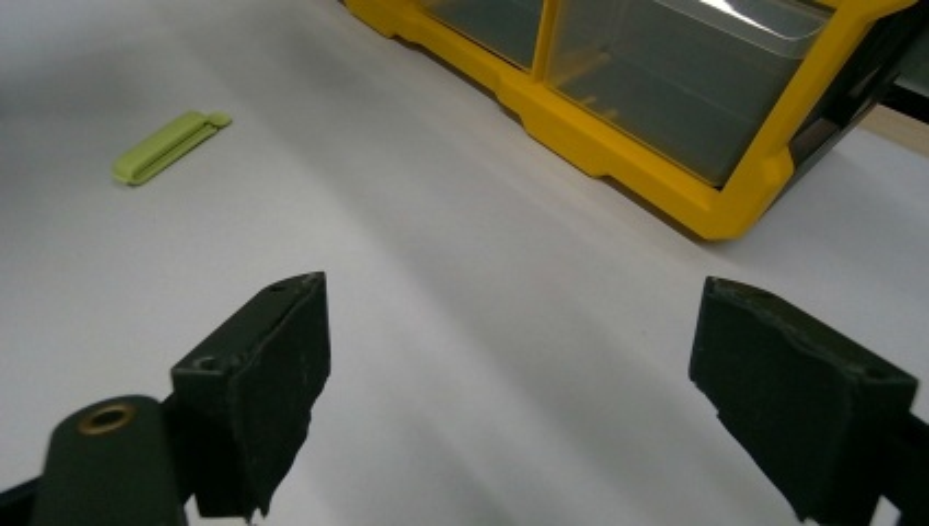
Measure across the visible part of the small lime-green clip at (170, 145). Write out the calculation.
Actual span: about 1.7 cm
Edge pixels: (159, 129), (179, 158)
Apparent span = sqrt((179 - 159)^2 + (158 - 129)^2) = 35 px
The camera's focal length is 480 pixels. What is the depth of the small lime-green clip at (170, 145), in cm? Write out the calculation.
Distance = focal length * actual span / apparent span = 480 * 1.7 / 35 = 23.3 cm
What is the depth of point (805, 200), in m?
0.26
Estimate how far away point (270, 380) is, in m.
0.07
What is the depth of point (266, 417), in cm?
6.8
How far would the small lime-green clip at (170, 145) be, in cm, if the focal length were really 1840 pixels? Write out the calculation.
Distance = focal length * actual span / apparent span = 1840 * 1.7 / 35 = 89.4 cm
